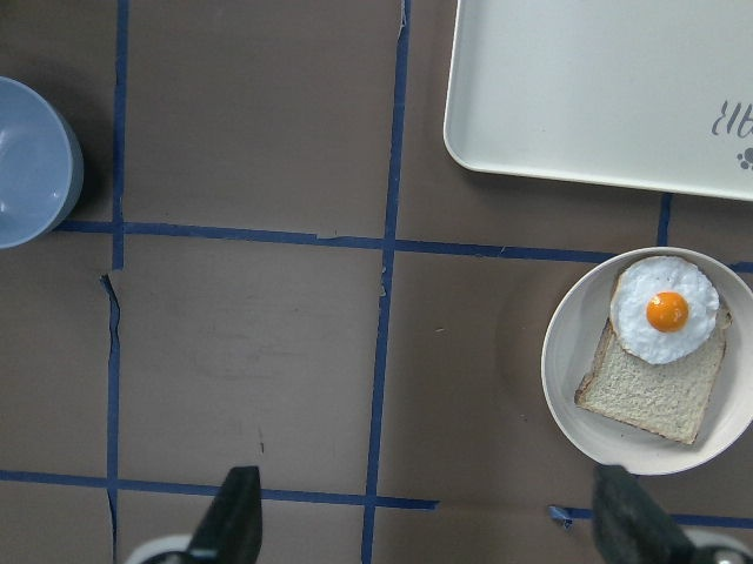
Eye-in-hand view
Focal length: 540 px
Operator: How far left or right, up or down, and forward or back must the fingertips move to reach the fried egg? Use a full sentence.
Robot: The three-part move needed to put the fingertips on the fried egg is 0.224 metres right, 0.013 metres up and 0.293 metres forward.
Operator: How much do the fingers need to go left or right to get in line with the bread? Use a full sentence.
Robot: Relative to the jaws, the side-to-side position of the bread is 0.228 metres right.
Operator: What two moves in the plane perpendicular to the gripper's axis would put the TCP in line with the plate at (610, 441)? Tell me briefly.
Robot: Move the gripper 0.193 metres right and 0.117 metres down.
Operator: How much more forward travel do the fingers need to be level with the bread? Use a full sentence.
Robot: Looking down the gripper's axis, the fingertips are behind the bread by 0.305 metres.
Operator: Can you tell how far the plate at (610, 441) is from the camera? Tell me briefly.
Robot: The plate at (610, 441) is at a depth of 0.485 metres.
